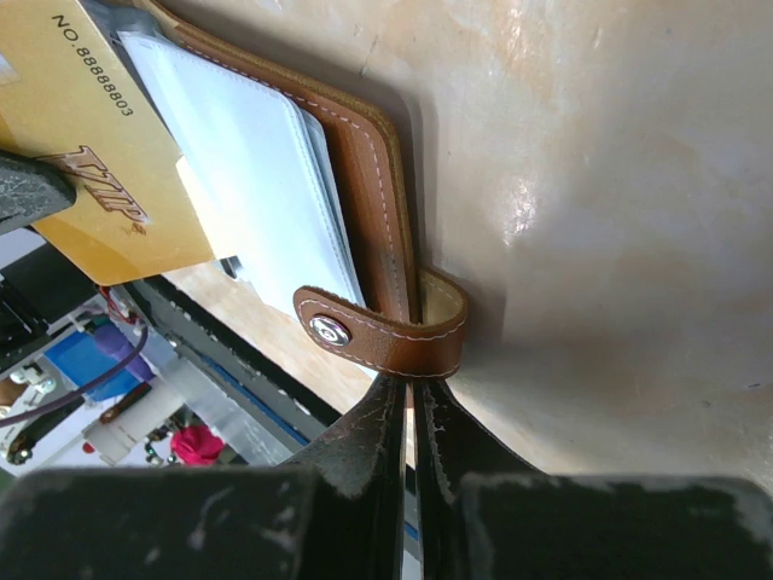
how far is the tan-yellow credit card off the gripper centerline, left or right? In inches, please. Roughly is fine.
Should be 4 inches left.

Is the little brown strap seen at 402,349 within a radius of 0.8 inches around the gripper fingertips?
No

